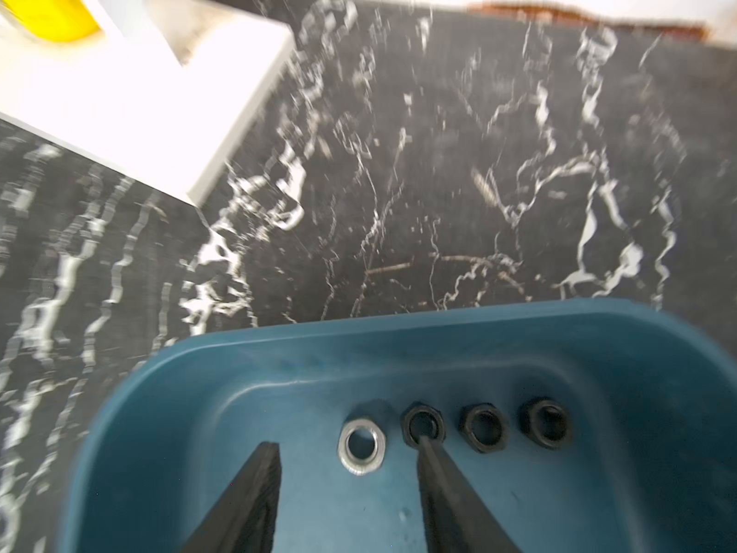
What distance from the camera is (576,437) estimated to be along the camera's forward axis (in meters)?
0.167

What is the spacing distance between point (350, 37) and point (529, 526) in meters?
0.330

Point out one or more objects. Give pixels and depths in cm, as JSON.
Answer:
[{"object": "shallow teal-blue plastic storage box", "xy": [446, 320], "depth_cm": 12.2}]

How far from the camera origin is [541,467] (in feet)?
0.535

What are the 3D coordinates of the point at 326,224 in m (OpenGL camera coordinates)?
(-0.029, 0.032, -0.207)

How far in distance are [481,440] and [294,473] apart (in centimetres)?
9.9

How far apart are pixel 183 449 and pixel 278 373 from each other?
0.186 ft

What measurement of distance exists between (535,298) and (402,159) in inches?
4.81

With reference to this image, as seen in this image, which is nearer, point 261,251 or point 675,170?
point 261,251

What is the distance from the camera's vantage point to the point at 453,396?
172 mm

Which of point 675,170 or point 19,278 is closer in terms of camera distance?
point 19,278

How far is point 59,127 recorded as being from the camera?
21.2 cm

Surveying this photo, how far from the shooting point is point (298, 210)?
0.687ft

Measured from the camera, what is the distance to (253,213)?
20.8 centimetres

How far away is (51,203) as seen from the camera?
0.209m

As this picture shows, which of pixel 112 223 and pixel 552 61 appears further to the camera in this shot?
pixel 552 61

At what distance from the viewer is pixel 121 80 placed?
0.224 metres

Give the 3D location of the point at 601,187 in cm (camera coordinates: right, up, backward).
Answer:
(15.4, 5.5, -21.7)
